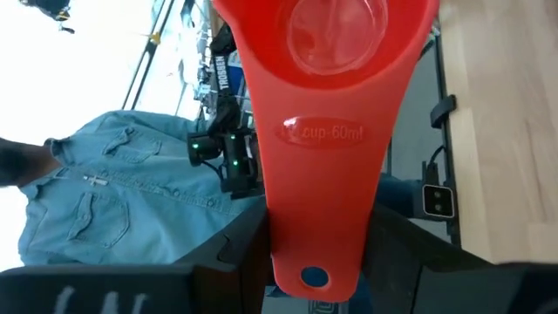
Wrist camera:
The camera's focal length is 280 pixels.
At what distance from the camera does the spot at pixel <154, 39> appear? (Unit: m)
~2.878 m

How far off is the spot at pixel <105, 280> from whoever took this picture? (Unit: m)
~0.035 m

What's the camera's distance to the spot at pixel <534, 121>? (Unit: m)
~0.301 m

Between the spot at pixel <377, 101> and the spot at pixel <314, 274>, which is further from where the shot was taken?
the spot at pixel <314, 274>

